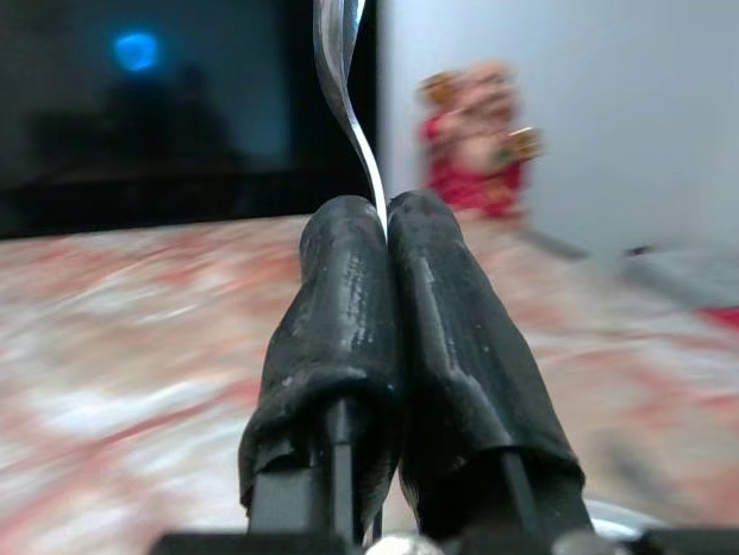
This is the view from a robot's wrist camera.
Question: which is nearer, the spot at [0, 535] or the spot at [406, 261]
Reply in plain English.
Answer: The nearer to the camera, of the spot at [0, 535] and the spot at [406, 261], is the spot at [406, 261].

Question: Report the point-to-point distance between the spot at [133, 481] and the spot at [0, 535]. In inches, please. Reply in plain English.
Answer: The spot at [133, 481] and the spot at [0, 535] sit about 2.4 inches from each other.

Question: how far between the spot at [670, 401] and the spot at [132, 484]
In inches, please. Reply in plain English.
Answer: Measured in 3D, the distance from the spot at [670, 401] to the spot at [132, 484] is 14.5 inches.

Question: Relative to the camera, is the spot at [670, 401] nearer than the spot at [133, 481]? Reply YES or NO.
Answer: NO

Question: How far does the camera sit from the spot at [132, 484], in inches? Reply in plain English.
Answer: The range from the camera to the spot at [132, 484] is 10.7 inches.

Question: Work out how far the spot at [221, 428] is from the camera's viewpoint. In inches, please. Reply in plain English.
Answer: The spot at [221, 428] lies at roughly 12.4 inches from the camera.

